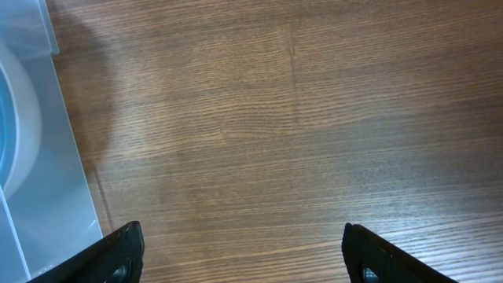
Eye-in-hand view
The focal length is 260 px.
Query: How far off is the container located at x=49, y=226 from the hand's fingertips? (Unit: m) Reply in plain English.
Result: That's about 0.268 m.
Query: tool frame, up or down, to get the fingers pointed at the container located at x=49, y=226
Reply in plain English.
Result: It's down.
